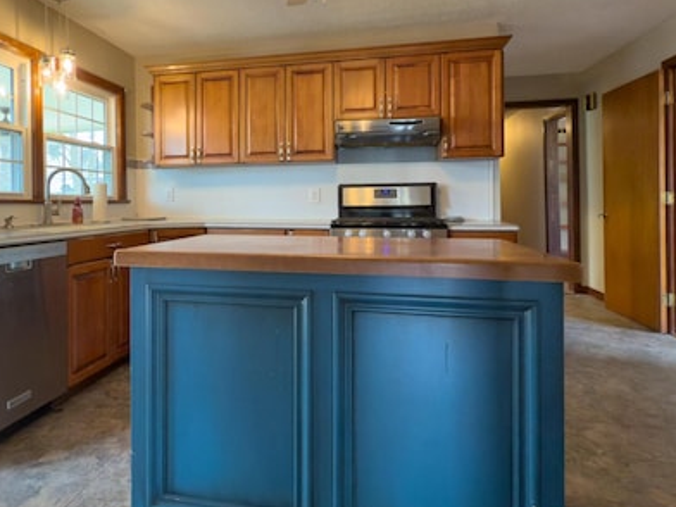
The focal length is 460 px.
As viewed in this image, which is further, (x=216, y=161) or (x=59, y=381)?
(x=216, y=161)

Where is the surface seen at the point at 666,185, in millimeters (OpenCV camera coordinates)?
(2429, -550, 3841)

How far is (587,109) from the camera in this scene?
5116 millimetres

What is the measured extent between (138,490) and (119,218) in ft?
9.44

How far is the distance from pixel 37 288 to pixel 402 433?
5.78ft

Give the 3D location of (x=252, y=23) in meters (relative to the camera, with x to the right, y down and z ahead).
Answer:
(-0.66, -1.77, 3.32)

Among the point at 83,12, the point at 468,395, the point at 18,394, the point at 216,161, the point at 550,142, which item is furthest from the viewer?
the point at 550,142

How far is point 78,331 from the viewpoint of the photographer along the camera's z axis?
7.87 ft

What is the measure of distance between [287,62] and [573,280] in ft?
9.55

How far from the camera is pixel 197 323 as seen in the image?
50.4 inches

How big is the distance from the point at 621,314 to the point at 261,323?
4.31m

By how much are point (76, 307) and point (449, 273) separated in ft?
6.83

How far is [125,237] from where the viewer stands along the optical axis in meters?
2.81

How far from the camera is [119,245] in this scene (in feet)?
8.97

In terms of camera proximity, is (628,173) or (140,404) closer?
(140,404)

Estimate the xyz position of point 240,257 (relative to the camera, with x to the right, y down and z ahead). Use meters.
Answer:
(-0.26, 0.01, 1.20)

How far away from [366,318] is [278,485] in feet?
1.72

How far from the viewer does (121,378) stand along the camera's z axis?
2768mm

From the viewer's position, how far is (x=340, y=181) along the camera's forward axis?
3879 millimetres

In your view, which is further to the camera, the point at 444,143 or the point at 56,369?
the point at 444,143

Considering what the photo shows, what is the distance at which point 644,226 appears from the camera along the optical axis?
4109 mm

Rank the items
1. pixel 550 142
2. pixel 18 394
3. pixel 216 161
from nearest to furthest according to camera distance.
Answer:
pixel 18 394
pixel 216 161
pixel 550 142

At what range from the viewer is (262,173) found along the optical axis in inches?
155
